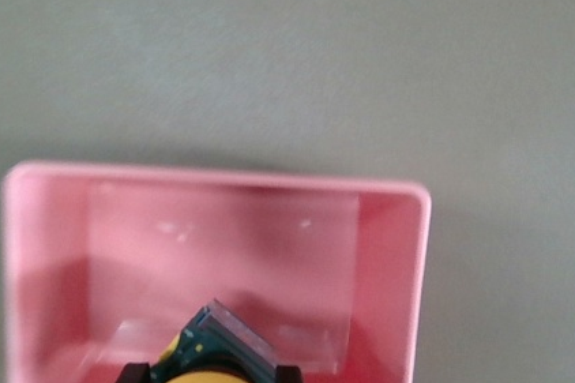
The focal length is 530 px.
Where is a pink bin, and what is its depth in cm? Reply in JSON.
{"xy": [117, 250], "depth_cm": 24.7}
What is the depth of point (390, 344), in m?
0.20
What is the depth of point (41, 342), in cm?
19.9
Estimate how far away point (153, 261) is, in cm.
24.8
